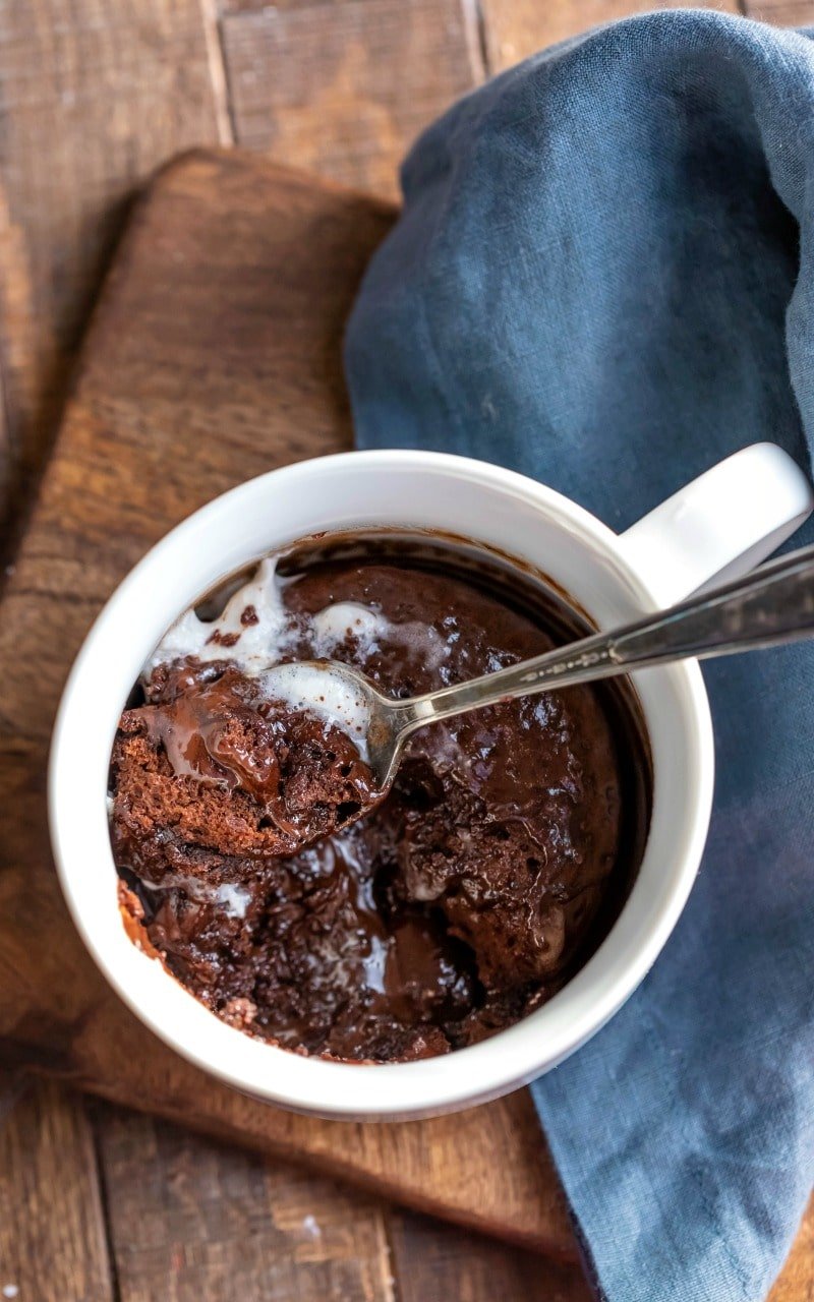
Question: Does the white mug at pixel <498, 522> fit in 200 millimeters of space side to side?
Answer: yes

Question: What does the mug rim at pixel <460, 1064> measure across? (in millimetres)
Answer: The mug rim at pixel <460, 1064> has a width of 90 millimeters.

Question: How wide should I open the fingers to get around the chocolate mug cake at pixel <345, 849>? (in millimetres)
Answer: In reality, the chocolate mug cake at pixel <345, 849> is 79 millimeters wide.

